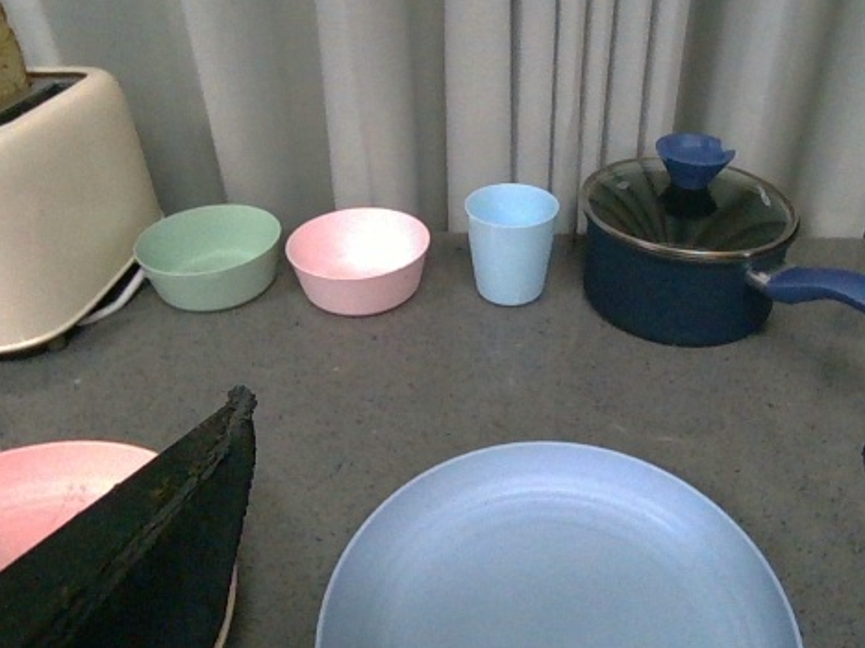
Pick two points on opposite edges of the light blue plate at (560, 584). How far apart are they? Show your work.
Actual span: about 21.4 cm
Edge pixels: (336, 567), (769, 567)
Apparent span = 769 - 336 = 433 px
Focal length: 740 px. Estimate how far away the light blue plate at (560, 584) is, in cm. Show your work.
Depth = focal length * actual span / apparent span = 740 * 21.4 / 433 = 36.6 cm
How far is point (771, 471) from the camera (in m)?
0.459
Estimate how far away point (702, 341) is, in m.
0.560
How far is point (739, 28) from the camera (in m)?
0.627
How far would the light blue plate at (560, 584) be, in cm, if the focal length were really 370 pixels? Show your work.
Depth = focal length * actual span / apparent span = 370 * 21.4 / 433 = 18.3 cm
